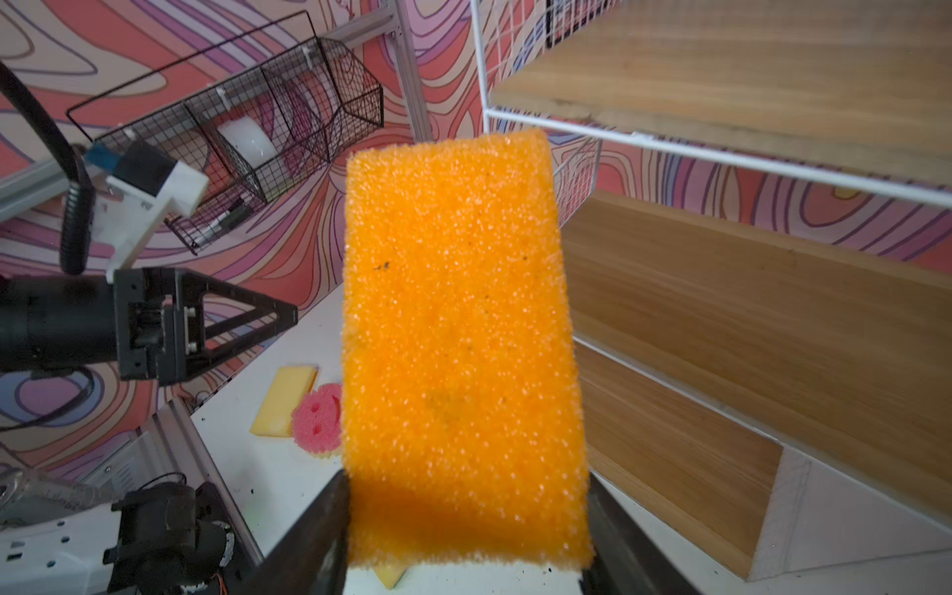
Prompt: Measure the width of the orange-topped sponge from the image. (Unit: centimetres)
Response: 6.6 cm

